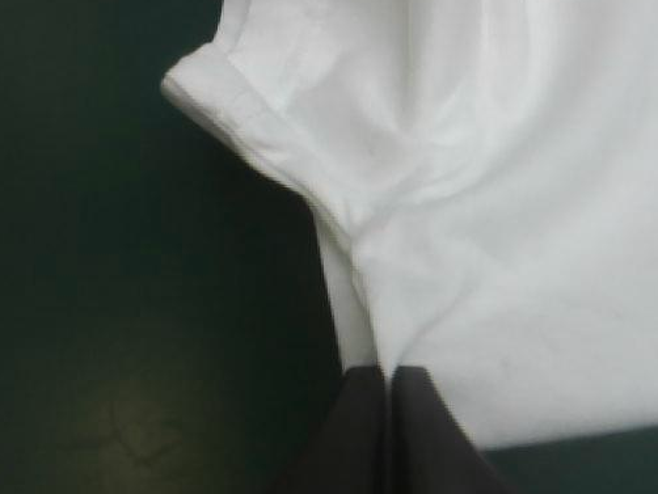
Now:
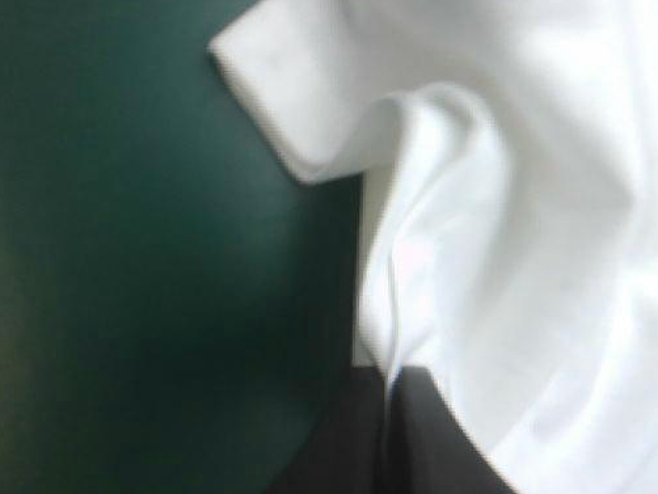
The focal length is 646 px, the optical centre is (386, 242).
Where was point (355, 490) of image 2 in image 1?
on the gripper
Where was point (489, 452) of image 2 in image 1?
[411, 233]
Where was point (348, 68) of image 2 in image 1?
out of view
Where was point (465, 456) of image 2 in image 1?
on the gripper
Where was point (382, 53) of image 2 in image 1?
out of view
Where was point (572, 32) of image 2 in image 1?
out of view
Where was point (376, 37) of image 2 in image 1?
out of view
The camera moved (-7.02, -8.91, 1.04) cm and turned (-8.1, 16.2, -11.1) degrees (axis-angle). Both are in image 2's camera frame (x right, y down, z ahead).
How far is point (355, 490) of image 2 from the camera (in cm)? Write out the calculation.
Same point in image 1: it moves with the camera, so can't triangulate
Depth: about 7.7 cm
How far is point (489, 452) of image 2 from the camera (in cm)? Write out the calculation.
Same point in image 1: (411, 233)
Lens distortion: small
With the camera's turn undone = (411, 233) rotated by (8.1, -16.2, 11.1) degrees = (236, 126)
Parallax in y = 126 - 452 = -326 px
Pixels from centre = 126 - 242 = -116 px
Depth = (focal length * move down - pixels from centre * move ahead) / parallax = (646 * (-8.91) - (-116) * 1.04) / (-326) = (-5755.86 - (-120.64)) / (-326) = -5635.22 / (-326) = 17.3 cm
